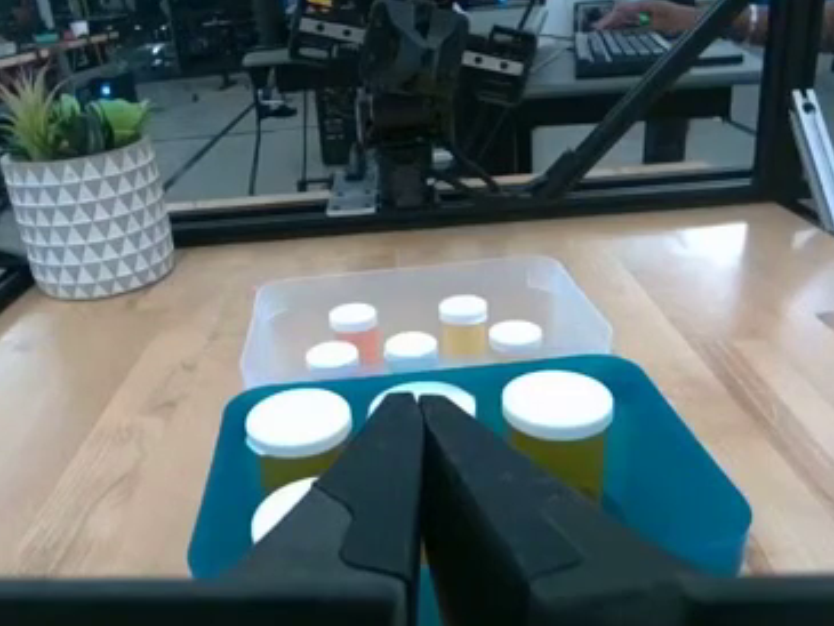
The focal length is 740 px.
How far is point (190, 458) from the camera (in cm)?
41.2
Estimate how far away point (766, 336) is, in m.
0.474
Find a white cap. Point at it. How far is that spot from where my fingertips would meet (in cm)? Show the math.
Where the fingertips would meet: at (421, 430), depth ≈ 11.0 cm
White cap: at (558, 400), depth ≈ 30.3 cm
Forward = object depth - fingertip depth = 30.3 - 11.0 = 19.3 cm
Right of the fingertips ≈ 7.4 cm
Down from the fingertips ≈ 2.2 cm
Straight-line distance = sqrt(forward^2 + right^2 + down^2) = sqrt(19.3^2 + 7.4^2 + 2.2^2) = 20.8 cm
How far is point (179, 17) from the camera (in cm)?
521.8
